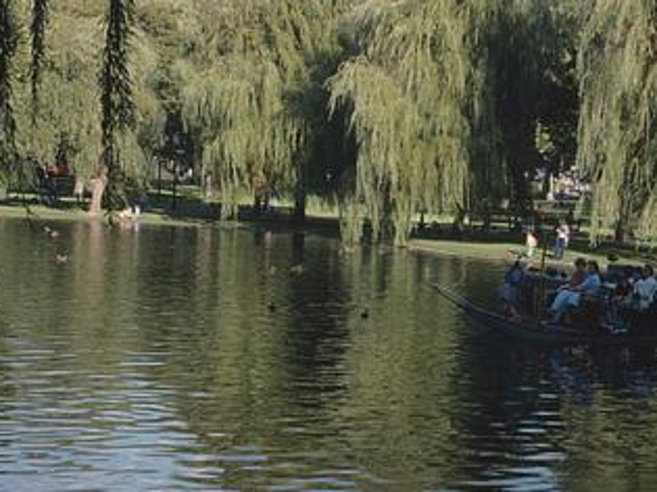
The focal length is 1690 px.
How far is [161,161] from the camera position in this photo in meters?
72.8

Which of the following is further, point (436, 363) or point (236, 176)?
point (236, 176)

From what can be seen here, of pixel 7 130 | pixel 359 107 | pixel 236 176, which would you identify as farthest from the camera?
pixel 236 176

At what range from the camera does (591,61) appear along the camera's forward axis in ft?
118

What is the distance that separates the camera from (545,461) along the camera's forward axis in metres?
16.0

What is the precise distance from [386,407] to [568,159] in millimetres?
36438

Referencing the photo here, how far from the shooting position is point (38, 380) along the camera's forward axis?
20518 millimetres

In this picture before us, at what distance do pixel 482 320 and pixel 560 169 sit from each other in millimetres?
29116

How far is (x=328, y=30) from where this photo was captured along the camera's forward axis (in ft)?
163

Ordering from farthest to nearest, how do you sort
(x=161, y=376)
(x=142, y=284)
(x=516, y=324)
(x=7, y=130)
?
1. (x=142, y=284)
2. (x=516, y=324)
3. (x=161, y=376)
4. (x=7, y=130)

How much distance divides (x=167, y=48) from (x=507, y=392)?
41673 mm

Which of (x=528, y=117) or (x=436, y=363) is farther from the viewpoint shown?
(x=528, y=117)

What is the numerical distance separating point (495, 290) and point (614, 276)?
7.04 metres

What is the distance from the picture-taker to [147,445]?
16.5m

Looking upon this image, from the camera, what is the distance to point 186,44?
54784 millimetres

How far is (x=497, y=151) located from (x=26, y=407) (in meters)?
27.3

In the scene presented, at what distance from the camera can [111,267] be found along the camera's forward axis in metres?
38.1

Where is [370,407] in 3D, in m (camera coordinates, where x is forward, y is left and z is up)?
(19.07, -0.47, -1.82)

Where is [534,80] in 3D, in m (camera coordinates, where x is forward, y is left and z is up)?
(44.42, -5.47, 4.40)

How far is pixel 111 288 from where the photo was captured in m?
33.0

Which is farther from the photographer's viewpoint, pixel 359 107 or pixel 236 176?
pixel 236 176

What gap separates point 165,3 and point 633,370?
4150cm

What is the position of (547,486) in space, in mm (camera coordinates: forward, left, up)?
(14765, -1926, -2122)
